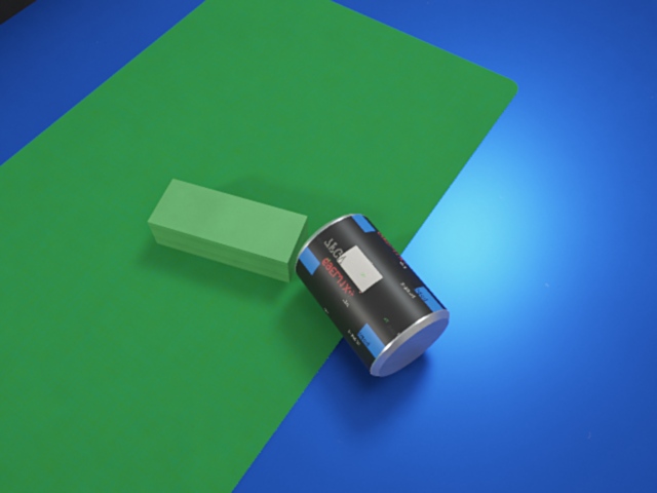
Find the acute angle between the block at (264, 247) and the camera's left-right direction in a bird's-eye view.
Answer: about 18 deg
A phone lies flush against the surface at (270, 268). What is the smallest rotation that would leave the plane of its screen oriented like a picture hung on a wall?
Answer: about 0 deg
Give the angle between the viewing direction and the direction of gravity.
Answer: about 31 deg
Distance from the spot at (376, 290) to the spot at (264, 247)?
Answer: about 11 cm
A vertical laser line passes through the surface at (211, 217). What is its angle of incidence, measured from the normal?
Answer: about 0 deg
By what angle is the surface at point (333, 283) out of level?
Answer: about 47 deg
